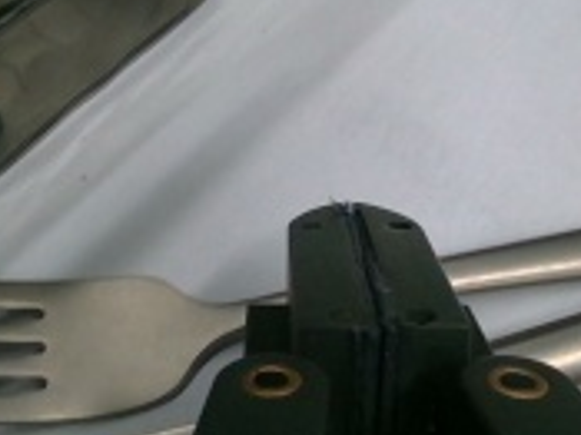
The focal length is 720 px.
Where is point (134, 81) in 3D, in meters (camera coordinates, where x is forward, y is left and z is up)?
(0.147, 0.032, 0.028)

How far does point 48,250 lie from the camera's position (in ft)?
0.423

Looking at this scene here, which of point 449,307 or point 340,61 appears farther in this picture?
point 340,61

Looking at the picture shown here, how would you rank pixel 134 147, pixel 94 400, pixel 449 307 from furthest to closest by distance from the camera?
1. pixel 134 147
2. pixel 94 400
3. pixel 449 307

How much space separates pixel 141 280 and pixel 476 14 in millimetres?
95

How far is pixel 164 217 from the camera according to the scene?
5.25 inches

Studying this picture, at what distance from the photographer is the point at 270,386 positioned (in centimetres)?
7.1

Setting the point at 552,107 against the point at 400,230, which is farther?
the point at 552,107

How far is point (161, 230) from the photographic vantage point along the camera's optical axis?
132 mm

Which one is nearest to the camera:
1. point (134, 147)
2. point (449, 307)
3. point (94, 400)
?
point (449, 307)

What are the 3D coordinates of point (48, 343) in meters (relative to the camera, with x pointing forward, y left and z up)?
(0.118, 0.040, -0.021)

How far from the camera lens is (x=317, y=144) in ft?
0.468

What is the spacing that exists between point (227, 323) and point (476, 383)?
6.0 centimetres

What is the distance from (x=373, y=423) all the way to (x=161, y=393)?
1.95 inches

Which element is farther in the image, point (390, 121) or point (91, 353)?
point (390, 121)

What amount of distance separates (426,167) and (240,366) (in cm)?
8.0

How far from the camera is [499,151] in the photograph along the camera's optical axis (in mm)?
144

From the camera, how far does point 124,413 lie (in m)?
0.115

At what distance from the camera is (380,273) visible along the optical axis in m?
0.086

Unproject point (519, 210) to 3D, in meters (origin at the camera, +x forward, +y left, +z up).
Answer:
(0.138, -0.044, 0.001)

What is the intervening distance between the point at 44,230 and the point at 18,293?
0.046 ft

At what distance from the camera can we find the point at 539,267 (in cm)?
12.9

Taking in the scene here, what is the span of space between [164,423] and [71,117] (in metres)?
0.064
